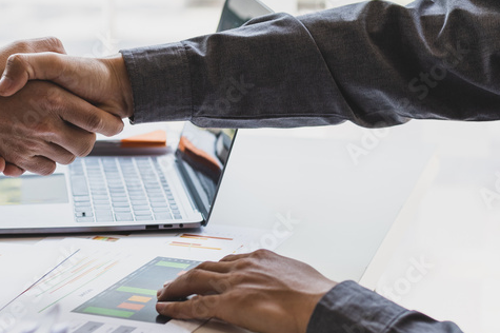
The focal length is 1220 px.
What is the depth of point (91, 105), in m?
1.19
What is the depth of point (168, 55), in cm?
116.9
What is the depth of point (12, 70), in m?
1.17
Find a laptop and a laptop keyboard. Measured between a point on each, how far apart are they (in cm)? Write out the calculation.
Laptop: at (122, 177), depth: about 130.5 cm
Laptop keyboard: at (121, 190), depth: about 126.4 cm
Offset across the image: about 1.6 cm
Depth offset = 130.5 - 126.4 = 4.1 cm
Straight-line distance = sqrt(offset across the image^2 + depth offset^2) = sqrt(1.6^2 + 4.1^2) = 4.4 cm
